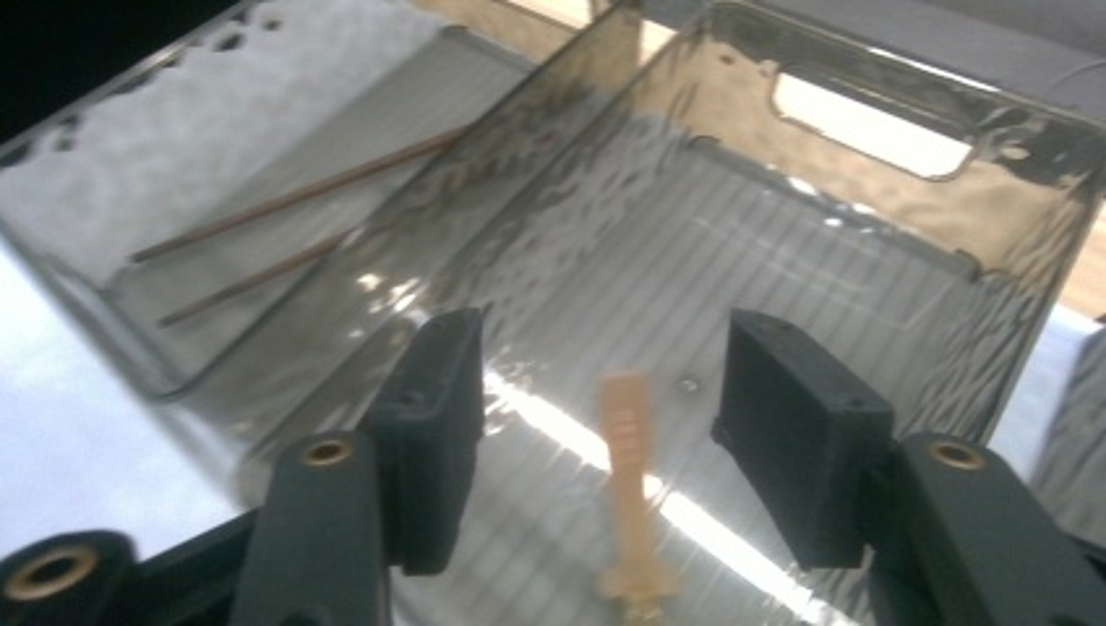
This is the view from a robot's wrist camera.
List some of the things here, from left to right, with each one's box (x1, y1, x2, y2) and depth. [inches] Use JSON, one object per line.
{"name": "wooden stick", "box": [130, 125, 467, 263], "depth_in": 12.3}
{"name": "wooden stick", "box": [159, 227, 389, 329], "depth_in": 11.2}
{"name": "clear plastic bin", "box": [175, 3, 1106, 626], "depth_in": 10.5}
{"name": "wooden stick", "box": [600, 373, 678, 623], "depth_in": 7.8}

